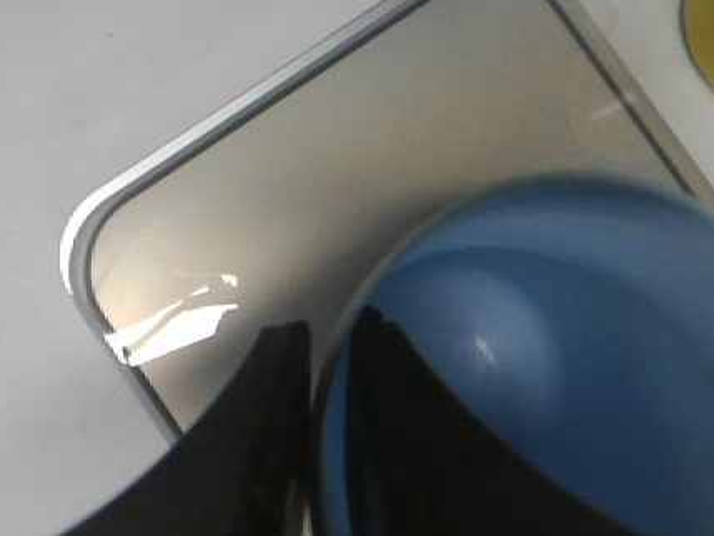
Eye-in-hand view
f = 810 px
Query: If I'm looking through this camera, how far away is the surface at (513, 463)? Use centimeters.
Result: About 8.3 centimeters.
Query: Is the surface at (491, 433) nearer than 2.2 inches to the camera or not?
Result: No
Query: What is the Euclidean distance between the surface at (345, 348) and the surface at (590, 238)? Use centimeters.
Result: Best guess: 7.5 centimeters.
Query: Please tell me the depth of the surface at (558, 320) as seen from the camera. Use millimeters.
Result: It's about 184 millimeters away.
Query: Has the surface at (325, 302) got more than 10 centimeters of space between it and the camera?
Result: Yes
